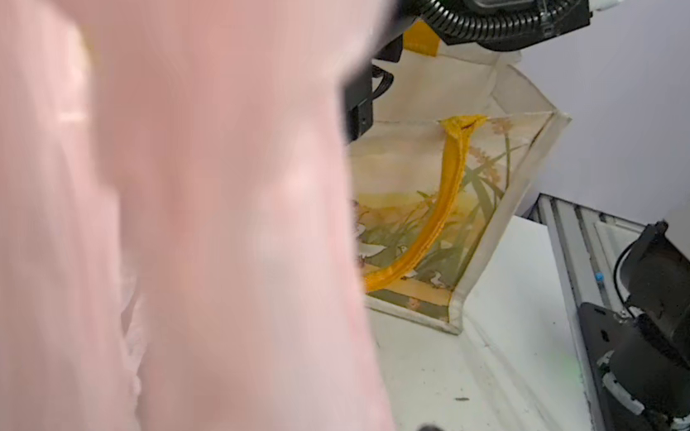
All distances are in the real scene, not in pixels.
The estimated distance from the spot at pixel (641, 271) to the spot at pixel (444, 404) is 18.4 cm.
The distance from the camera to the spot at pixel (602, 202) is 84.7 cm.
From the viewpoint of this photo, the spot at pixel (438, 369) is 53.7 cm away.
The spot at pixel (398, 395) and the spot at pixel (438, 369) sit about 5.3 cm from each other.
